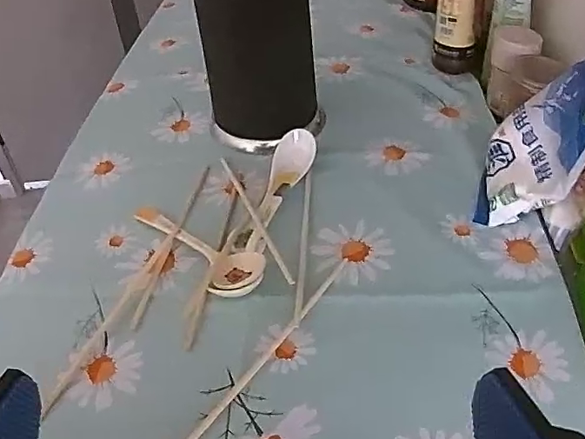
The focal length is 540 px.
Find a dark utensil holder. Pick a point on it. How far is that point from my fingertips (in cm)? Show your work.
Where the fingertips would meet: pixel (255, 376), depth ≈ 12.9 cm
Dark utensil holder: pixel (255, 10), depth ≈ 42.6 cm
Ahead = object depth - fingertip depth = 42.6 - 12.9 = 29.7 cm
Right of the fingertips ≈ 0.2 cm
Down from the fingertips ≈ -22.0 cm
Distance = sqrt(ahead^2 + right^2 + down^2) = sqrt(29.7^2 + 0.2^2 + (-22.0)^2) = 37.0 cm
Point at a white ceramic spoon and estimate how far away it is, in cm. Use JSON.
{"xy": [240, 276], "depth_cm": 39.5}
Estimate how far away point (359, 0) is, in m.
0.79
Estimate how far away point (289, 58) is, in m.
0.47
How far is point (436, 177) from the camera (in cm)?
45.8
